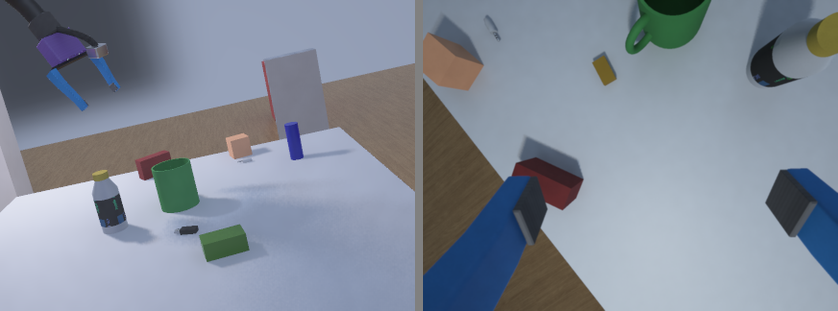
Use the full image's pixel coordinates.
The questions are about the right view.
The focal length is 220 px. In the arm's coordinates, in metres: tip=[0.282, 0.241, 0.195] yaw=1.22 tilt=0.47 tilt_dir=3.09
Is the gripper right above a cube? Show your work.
Cube: at (449, 63)
Spot straight below the gripper: (660, 141)
Offset right in the image ≈ -0.277 m
Offset up in the image ≈ 0.111 m
Image right, in the arm's axes = (cos(yaw), sin(yaw)) = (cos(1.22), sin(1.22)) = (0.344, 0.939)
Image up, in the arm's axes = (-sin(yaw), cos(yaw)) = (-0.939, 0.344)
Move = offset right × image right + offset up × image up = -0.277 × (0.344, 0.939) + 0.111 × (-0.939, 0.344) = (-0.200, -0.222) m
New position = tip + move = (0.282, 0.241) + (-0.200, -0.222) = (0.082, 0.019) m
Distance to move = √((-0.200)² + (-0.222)²) = 0.299 m
Lined up (within 0.02 m)? 0.299 ≥ 0.02, so no
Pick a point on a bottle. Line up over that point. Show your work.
Bottle: at (795, 53)
Spot straight below the gripper: (660, 141)
Offset right in the image ≈ 0.121 m
Offset up in the image ≈ 0.086 m
Image right, in the arm's axes = (cos(yaw), sin(yaw)) = (cos(1.22), sin(1.22)) = (0.344, 0.939)
Image up, in the arm's axes = (-sin(yaw), cos(yaw)) = (-0.939, 0.344)
Move = offset right × image right + offset up × image up = 0.121 × (0.344, 0.939) + 0.086 × (-0.939, 0.344) = (-0.039, 0.143) m
New position = tip + move = (0.282, 0.241) + (-0.039, 0.143) = (0.243, 0.384) m
Distance to move = √((-0.039)² + 0.143²) = 0.148 m
Lined up before the move (within 0.02 m)? 0.148 ≥ 0.02, so no
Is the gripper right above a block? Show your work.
Block: at (604, 70)
Spot straight below the gripper: (660, 141)
Offset right in the image ≈ -0.076 m
Offset up in the image ≈ 0.100 m
Image right, in the arm's axes = (cos(yaw), sin(yaw)) = (cos(1.22), sin(1.22)) = (0.344, 0.939)
Image up, in the arm's axes = (-sin(yaw), cos(yaw)) = (-0.939, 0.344)
Move = offset right × image right + offset up × image up = -0.076 × (0.344, 0.939) + 0.100 × (-0.939, 0.344) = (-0.120, -0.037) m
New position = tip + move = (0.282, 0.241) + (-0.120, -0.037) = (0.162, 0.204) m
Distance to move = √((-0.120)² + (-0.037)²) = 0.126 m
Lined up (within 0.02 m)? 0.126 ≥ 0.02, so no
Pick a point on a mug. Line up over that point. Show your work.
Mug: at (666, 25)
Spot straight below the gripper: (660, 141)
Offset right in the image ≈ 0.008 m
Offset up in the image ≈ 0.126 m
Image right, in the arm's axes = (cos(yaw), sin(yaw)) = (cos(1.22), sin(1.22)) = (0.344, 0.939)
Image up, in the arm's axes = (-sin(yaw), cos(yaw)) = (-0.939, 0.344)
Move = offset right × image right + offset up × image up = 0.008 × (0.344, 0.939) + 0.126 × (-0.939, 0.344) = (-0.116, 0.051) m
New position = tip + move = (0.282, 0.241) + (-0.116, 0.051) = (0.166, 0.292) m
Distance to move = √((-0.116)² + 0.051²) = 0.127 m
Lined up before the move (within 0.02 m)? 0.127 ≥ 0.02, so no
